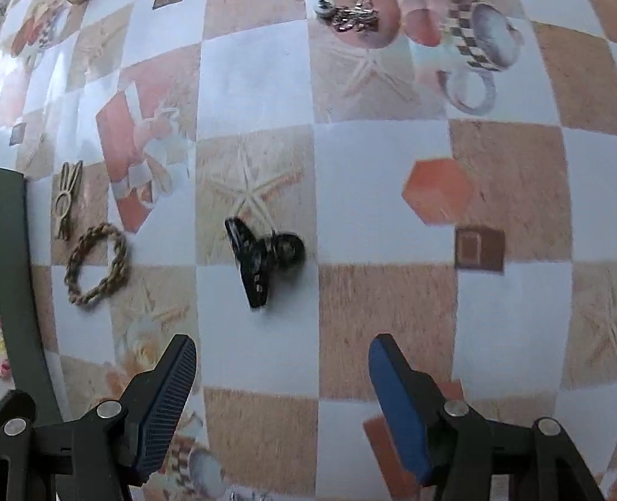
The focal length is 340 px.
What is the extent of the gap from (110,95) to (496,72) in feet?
0.76

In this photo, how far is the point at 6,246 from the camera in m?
0.18

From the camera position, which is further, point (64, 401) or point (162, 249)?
point (64, 401)

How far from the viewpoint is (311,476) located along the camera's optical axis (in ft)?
0.52

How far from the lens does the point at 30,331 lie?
191 mm

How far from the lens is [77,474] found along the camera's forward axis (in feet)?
0.15

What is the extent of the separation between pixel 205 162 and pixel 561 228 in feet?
0.60

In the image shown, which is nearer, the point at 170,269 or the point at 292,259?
the point at 292,259

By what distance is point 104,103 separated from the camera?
18.5 cm

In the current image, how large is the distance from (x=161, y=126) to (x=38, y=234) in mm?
134

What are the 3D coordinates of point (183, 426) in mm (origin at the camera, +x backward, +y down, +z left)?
(-174, 104, 72)

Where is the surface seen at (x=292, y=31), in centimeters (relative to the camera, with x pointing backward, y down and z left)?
(-15.9, -11.9, 0.6)

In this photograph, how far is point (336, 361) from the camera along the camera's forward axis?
0.512 feet

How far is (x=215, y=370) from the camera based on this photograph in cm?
16.9

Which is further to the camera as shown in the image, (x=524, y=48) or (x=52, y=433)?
(x=524, y=48)

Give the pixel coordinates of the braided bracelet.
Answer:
(98, 270)

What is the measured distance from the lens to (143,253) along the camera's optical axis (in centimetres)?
17.8
